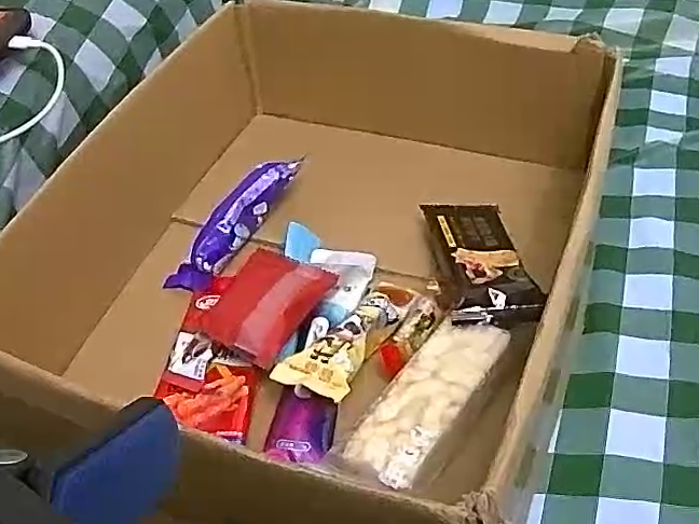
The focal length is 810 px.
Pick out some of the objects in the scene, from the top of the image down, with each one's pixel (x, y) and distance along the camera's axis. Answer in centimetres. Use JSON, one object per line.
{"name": "purple candy wrapper", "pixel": [231, 224], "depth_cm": 49.3}
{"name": "black snack package", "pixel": [484, 279], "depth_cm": 43.6}
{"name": "red snack packet", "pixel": [259, 308], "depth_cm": 42.7}
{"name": "yellow candy wrapper", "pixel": [328, 367], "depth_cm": 39.0}
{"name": "red snack packet", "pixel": [208, 390], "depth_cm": 41.3}
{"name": "purple candy wrapper", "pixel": [301, 429], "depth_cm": 39.3}
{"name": "clear bag of nuts", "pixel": [393, 444], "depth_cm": 36.7}

